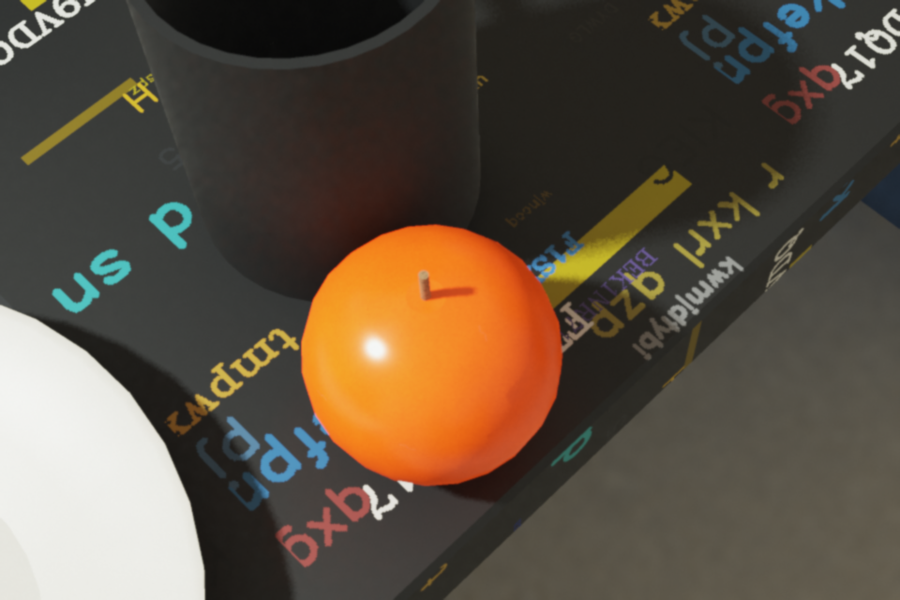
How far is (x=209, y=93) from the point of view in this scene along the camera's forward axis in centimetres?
33.8

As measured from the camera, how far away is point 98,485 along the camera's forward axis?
1.230ft

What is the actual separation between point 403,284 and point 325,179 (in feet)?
0.117

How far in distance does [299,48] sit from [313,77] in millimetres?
119

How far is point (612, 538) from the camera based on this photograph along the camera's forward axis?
1135 mm

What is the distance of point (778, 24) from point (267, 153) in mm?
189

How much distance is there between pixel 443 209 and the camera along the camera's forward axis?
0.401 meters

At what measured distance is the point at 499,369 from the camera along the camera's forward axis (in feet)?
1.129

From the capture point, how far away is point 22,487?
383 millimetres

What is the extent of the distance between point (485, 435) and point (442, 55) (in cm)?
9.1

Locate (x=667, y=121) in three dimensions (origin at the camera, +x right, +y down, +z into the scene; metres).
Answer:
(0.066, -0.054, 0.442)

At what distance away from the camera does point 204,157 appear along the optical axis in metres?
0.369

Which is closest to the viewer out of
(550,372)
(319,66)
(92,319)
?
(319,66)

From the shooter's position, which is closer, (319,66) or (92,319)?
(319,66)

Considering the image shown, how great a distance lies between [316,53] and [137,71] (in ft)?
0.195

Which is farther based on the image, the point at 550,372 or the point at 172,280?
the point at 172,280

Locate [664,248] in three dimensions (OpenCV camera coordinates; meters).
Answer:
(0.062, -0.015, 0.420)

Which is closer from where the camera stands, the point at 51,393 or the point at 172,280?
the point at 51,393

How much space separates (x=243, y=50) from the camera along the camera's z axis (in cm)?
42.8

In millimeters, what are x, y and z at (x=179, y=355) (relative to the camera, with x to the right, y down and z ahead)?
(-76, 16, 409)

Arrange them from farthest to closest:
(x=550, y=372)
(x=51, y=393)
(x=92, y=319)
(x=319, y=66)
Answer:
(x=92, y=319) > (x=51, y=393) > (x=550, y=372) > (x=319, y=66)

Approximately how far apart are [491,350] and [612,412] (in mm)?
73

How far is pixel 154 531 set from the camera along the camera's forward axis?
364mm
